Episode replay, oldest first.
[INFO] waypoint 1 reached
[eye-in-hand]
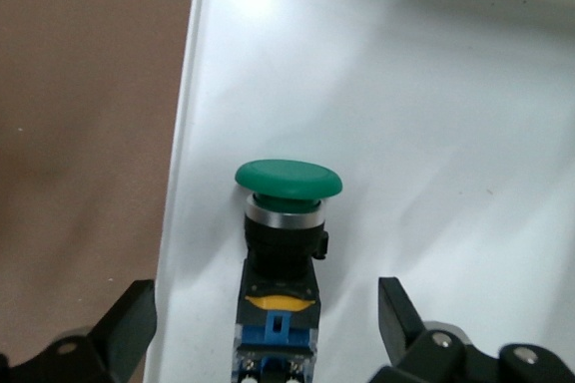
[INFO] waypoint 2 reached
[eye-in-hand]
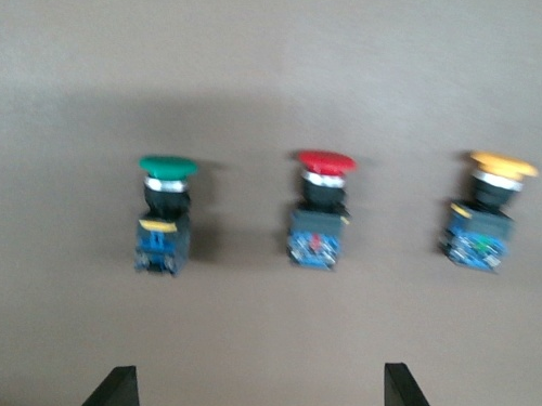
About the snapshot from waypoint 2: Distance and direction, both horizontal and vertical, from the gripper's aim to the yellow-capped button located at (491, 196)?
Right 5.9 inches, up 2.4 inches
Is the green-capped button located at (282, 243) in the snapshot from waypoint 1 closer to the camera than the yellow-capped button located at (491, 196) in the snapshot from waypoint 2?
Yes
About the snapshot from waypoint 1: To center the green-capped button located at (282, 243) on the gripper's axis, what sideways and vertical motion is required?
Right 0.3 inches, up 0.5 inches
